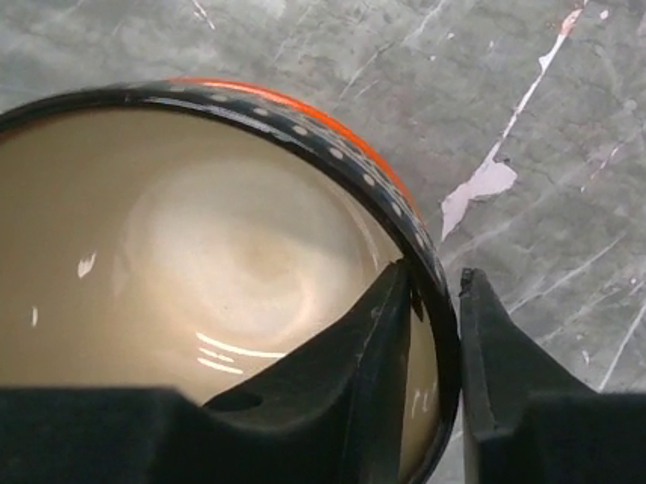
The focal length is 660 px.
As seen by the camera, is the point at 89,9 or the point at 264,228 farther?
the point at 89,9

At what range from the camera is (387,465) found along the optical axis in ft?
0.331

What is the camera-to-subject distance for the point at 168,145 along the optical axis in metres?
0.161

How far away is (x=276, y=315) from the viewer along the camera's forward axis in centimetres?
18.3

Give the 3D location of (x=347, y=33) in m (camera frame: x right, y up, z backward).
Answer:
(0.008, 0.065, -0.202)

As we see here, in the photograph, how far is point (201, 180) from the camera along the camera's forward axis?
6.66 inches

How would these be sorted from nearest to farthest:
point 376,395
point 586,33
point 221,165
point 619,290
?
point 376,395
point 221,165
point 586,33
point 619,290

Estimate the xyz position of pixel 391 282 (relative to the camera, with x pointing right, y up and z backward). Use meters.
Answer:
(0.014, -0.008, -0.130)

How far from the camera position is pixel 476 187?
0.213 m

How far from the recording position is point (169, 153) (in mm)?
163

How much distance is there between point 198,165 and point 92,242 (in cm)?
3.1

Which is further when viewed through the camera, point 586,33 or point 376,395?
point 586,33

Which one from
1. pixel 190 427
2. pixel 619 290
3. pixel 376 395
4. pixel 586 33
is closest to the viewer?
pixel 190 427

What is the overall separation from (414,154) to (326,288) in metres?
0.061

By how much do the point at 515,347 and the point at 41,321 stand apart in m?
0.121

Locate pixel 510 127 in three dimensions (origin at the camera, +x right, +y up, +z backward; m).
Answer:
(0.062, 0.038, -0.208)

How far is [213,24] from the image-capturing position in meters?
0.203

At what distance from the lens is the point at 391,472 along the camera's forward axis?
4.23 inches

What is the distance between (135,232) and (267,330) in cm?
4.2

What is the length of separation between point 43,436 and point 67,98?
0.116m

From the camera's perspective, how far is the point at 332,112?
0.209 metres

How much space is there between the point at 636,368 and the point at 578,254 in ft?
0.170

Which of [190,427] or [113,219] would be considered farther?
[113,219]
